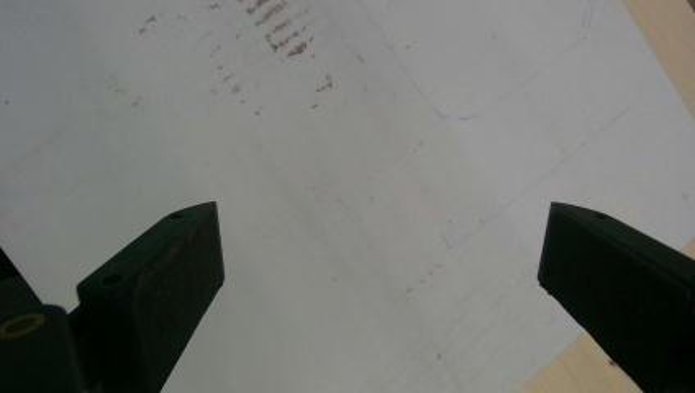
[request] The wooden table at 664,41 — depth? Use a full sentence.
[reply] The distance between the lens and the wooden table at 664,41 is 0.317 metres.
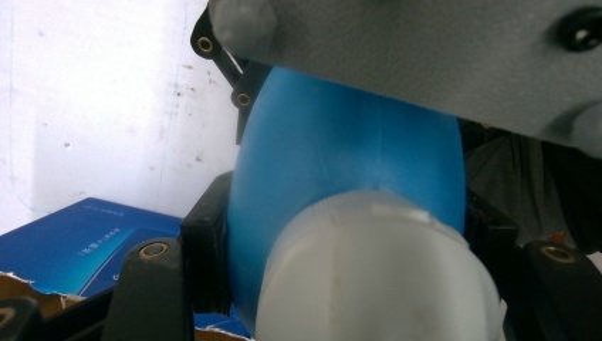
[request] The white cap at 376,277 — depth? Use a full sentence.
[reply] The distance between the lens and the white cap at 376,277 is 0.050 metres.
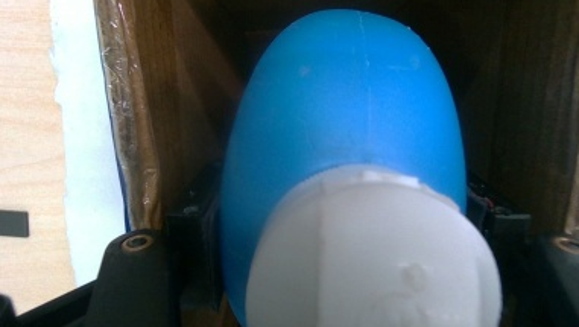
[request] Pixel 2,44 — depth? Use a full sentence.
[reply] The distance between the lens and pixel 2,44 is 0.245 metres.
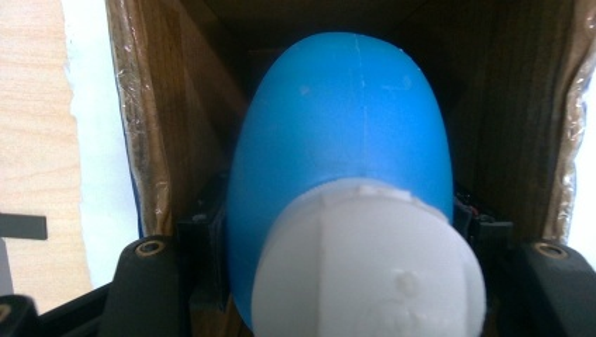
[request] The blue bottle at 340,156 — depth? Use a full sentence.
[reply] The distance between the lens and the blue bottle at 340,156 is 0.059 metres.
